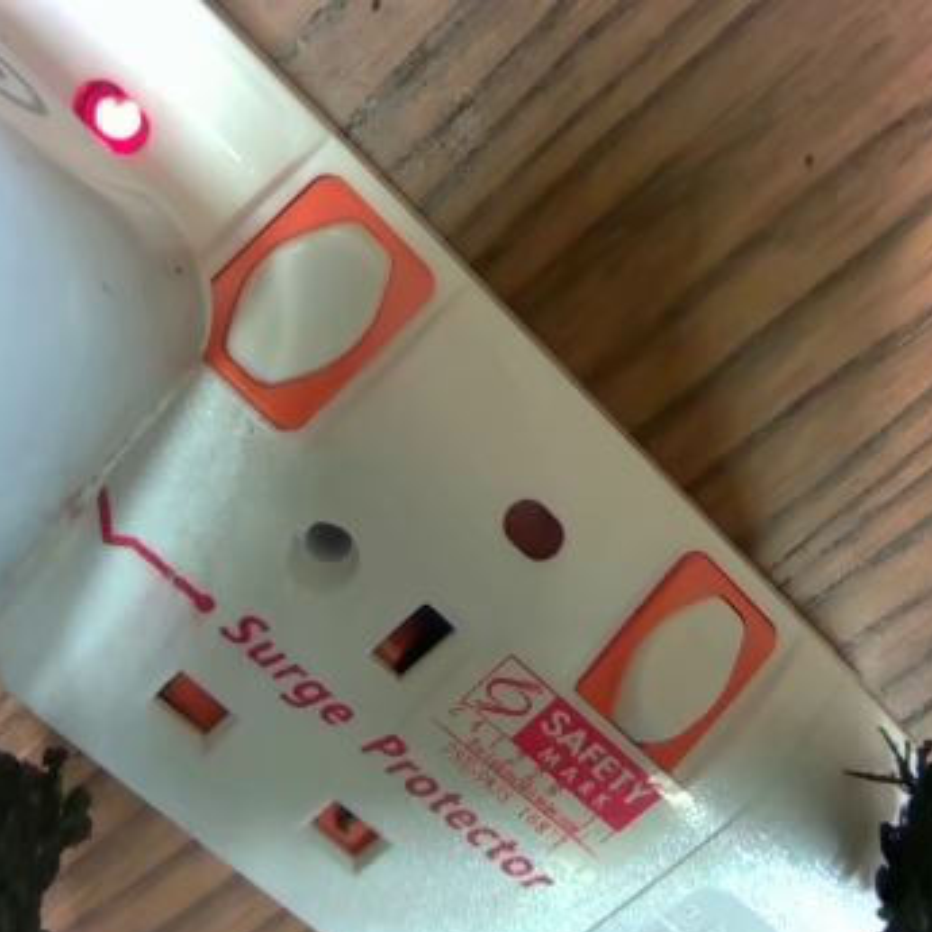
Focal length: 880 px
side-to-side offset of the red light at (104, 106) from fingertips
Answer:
left by 3.3 centimetres
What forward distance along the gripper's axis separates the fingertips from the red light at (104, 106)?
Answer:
approx. 1.0 centimetres
